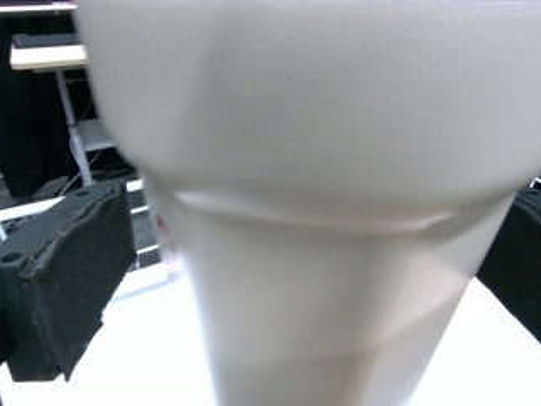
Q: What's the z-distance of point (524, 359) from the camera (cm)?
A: Around 15.2 cm.
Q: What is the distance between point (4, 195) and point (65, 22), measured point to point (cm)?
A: That's roughly 88.6 cm.
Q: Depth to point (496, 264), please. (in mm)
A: The camera is 82 mm from point (496, 264).
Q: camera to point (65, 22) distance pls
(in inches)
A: It's roughly 64.1 in from the lens.
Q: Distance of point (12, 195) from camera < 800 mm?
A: No.
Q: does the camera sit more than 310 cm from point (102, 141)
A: No.
